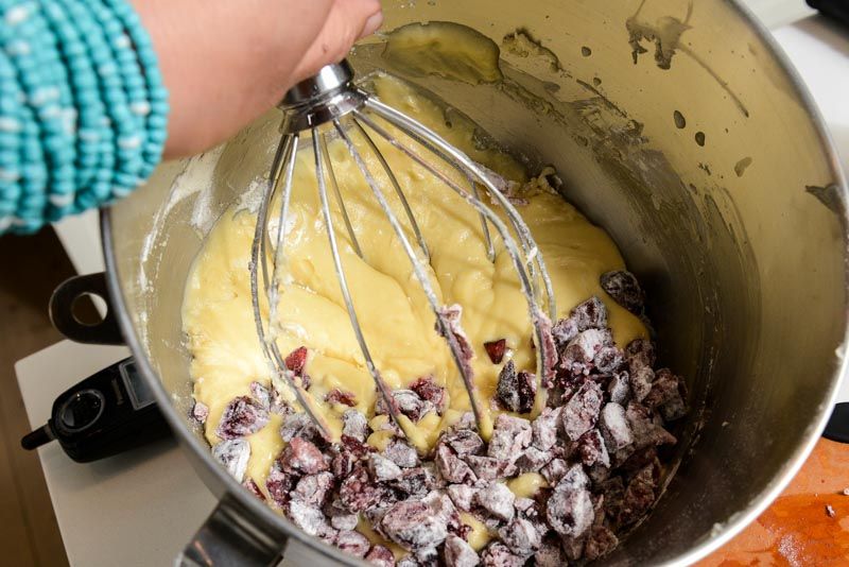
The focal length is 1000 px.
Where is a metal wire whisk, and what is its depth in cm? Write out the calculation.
Position in the image: (359, 119)
Endpoints: (286, 97), (537, 406)
Apparent span = sqrt((537 - 286)^2 + (406 - 97)^2) = 398 px
Real span: about 15.0 cm
Distance from the camera = focal length * real span / apparent span = 1000 * 15.0 / 398 = 37.7 cm
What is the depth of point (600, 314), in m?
0.424
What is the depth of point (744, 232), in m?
0.381
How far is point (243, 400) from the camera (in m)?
0.410
